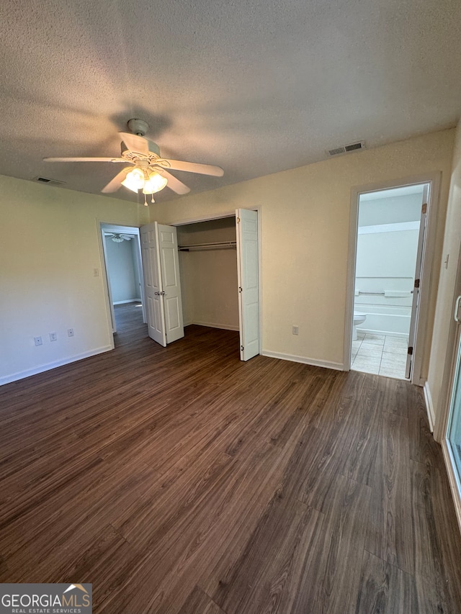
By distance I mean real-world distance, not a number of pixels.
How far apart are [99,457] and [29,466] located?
1.62 feet

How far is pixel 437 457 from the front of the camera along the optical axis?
1.68 m

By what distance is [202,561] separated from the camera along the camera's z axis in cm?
114

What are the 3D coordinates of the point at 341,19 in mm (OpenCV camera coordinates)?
(542, -1411, 1158)

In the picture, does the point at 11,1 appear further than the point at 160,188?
No

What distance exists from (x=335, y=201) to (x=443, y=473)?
2.65 meters

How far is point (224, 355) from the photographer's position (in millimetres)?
3725

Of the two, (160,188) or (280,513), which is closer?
(280,513)

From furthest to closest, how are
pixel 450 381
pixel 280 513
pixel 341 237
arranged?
pixel 341 237
pixel 450 381
pixel 280 513

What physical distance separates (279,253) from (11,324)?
3.66 meters

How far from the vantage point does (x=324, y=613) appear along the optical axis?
95 cm

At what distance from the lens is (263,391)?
2.63 meters

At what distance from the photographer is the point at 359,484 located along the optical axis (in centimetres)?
152

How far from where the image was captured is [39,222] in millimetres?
3254

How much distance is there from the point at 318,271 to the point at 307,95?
1.78 meters

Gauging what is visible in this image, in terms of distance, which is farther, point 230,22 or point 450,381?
point 450,381

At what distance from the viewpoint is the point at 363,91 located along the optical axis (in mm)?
1652

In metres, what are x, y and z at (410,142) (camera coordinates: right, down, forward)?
(1.76, -1.61, 2.31)

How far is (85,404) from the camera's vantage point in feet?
8.29

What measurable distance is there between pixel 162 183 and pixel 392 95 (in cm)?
187

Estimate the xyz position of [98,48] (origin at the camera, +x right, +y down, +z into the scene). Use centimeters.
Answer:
(-71, -140, 128)

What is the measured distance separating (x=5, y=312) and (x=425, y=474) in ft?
14.9

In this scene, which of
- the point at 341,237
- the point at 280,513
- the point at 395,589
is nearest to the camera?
the point at 395,589
